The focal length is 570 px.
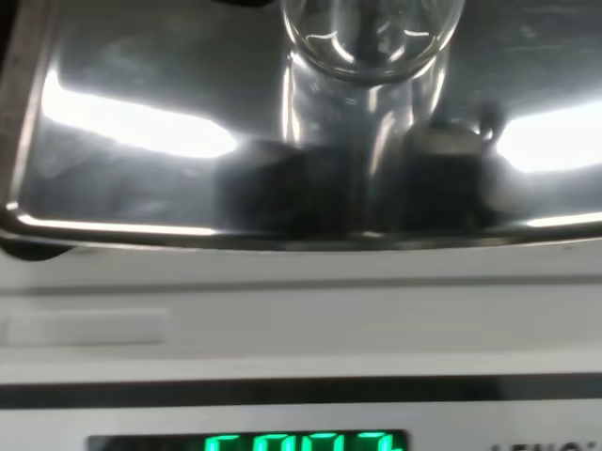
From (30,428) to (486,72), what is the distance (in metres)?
0.147

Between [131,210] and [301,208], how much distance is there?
41mm

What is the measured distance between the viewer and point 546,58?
16.0 centimetres

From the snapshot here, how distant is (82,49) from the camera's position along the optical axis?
162mm

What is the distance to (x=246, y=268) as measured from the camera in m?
0.149

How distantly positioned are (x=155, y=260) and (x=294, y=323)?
0.132ft

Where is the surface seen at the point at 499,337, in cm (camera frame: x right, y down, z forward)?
(4.8, 2.7, 14.1)

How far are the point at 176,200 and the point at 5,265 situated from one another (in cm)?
5.0

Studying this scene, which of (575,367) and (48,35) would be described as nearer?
(575,367)

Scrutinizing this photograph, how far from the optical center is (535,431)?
13.6cm

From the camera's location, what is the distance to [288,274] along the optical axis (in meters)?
0.148

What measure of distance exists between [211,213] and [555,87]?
0.098 metres

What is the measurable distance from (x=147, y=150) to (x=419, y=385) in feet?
0.293

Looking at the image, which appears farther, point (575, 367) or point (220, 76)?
point (220, 76)

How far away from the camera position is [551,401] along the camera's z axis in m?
0.137

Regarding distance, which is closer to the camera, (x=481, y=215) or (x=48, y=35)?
(x=481, y=215)

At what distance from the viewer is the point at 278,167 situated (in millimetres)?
145

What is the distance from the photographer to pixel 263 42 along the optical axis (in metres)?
0.165

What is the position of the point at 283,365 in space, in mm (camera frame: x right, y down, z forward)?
(-5, 34, 138)

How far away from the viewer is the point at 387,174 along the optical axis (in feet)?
0.473

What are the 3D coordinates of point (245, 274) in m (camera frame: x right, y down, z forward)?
(-0.015, 0.013, 0.148)
